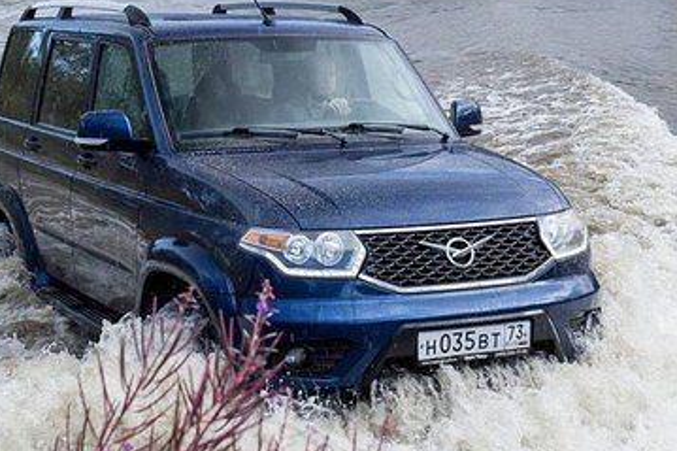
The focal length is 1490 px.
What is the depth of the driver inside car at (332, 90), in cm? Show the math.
Edge pixels: (327, 54), (332, 120)
True size ≈ 35.0 cm
Size in the image = √((332 - 327)² + (120 - 54)²) = 66 px
Depth = focal length · true size / size in the image = 1490 · 35.0 / 66 = 790.2 cm
